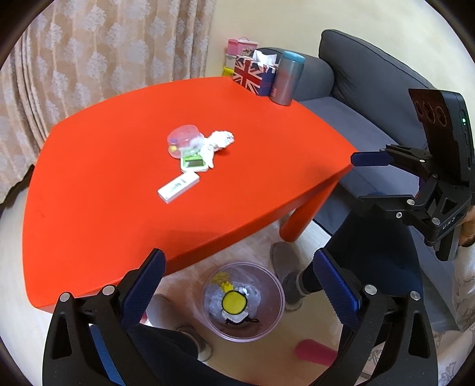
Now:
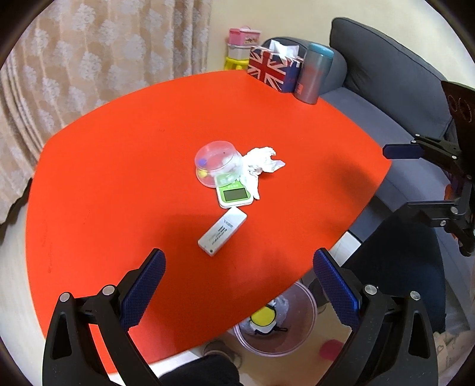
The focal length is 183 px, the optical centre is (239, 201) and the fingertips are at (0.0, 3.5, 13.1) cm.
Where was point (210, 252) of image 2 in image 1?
[165, 199]
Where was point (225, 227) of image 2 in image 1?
[180, 183]
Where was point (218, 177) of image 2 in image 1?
[183, 151]
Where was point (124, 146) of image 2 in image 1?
[118, 131]
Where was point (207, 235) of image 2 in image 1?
[165, 187]
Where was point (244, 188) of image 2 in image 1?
[202, 159]
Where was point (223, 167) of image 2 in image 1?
[189, 144]
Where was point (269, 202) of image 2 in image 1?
[221, 171]
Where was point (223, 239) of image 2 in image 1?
[177, 191]
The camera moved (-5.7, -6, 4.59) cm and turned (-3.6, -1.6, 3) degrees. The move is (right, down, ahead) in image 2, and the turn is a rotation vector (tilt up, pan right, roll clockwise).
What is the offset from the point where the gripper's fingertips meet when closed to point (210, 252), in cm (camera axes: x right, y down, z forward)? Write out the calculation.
Same point in image 1: (165, 199)
Lens distortion: small
Corrected for the turn = (165, 199) rotated by (3.6, 1.6, -3) degrees = (170, 191)
Parallax in y = 191 − 252 = -61 px
Pixels from centre = 191 − 201 = -10 px
Depth = (focal length × move down − pixels from centre × move ahead) ÷ parallax = (183 × (-6) − (-10) × 4.59) ÷ (-61) = (-1098 − (-45.9)) ÷ (-61) = -1052.1 ÷ (-61) = 17.2 cm
Right of the camera ≈ -2.9 cm
Down from the camera ≈ 5.0 cm
From the fingertips = (right, down, depth) − fingertips = (-2.9, 5.0, 17.2) − (0.0, 3.5, 13.1) = (-2.9, 1.5, 4.1) cm
Between the fingers? no
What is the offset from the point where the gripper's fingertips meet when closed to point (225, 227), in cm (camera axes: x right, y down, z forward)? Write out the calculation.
Same point in image 1: (180, 183)
Lens distortion: small
Corrected for the turn = (180, 183) rotated by (3.6, 1.6, -3) degrees = (184, 175)
Parallax in y = 175 − 227 = -52 px
Pixels from centre = 175 − 201 = -26 px
Depth = (focal length × move down − pixels from centre × move ahead) ÷ parallax = (183 × (-6) − (-26) × 4.59) ÷ (-52) = (-1098 − (-119.34)) ÷ (-52) = -978.66 ÷ (-52) = 18.8 cm
Right of the camera = (x − centre x) × depth ÷ focal length = (225 − 239) × 18.8 ÷ 183 = -1.4 cm
Down from the camera = (y − centre y) × depth ÷ focal length = (227 − 201) × 18.8 ÷ 183 = 2.7 cm
From the fingertips = (right, down, depth) − fingertips = (-1.4, 2.7, 18.8) − (0.0, 3.5, 13.1) = (-1.4, -0.8, 5.7) cm
Between the fingers? no
